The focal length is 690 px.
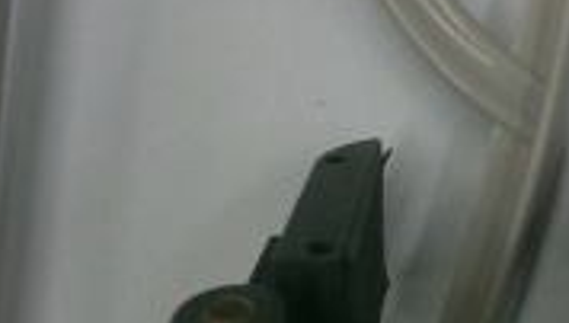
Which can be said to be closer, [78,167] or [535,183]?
[535,183]

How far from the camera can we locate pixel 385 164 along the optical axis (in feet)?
0.378

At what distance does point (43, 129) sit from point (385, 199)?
6.2 cm

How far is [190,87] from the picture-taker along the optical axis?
12.6 cm

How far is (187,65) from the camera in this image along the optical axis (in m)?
0.127

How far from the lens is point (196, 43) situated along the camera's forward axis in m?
0.127

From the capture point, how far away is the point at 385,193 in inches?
4.56

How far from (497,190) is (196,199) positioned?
5.1 cm

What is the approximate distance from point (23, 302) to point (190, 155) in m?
0.038

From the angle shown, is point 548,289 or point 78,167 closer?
point 548,289

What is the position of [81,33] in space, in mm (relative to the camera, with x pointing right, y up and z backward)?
(-35, 23, -132)

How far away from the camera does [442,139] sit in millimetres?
114

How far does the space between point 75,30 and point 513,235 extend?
0.278 ft

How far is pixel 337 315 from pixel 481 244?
47 millimetres

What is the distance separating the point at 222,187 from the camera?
0.405 feet

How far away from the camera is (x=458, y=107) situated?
11.3cm

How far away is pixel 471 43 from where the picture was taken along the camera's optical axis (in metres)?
0.112

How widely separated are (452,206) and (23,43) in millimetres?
81

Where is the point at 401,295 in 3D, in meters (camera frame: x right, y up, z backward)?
(0.019, -0.022, -0.114)

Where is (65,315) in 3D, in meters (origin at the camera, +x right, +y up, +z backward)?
(-0.036, -0.026, -0.130)

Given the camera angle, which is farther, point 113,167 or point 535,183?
point 113,167
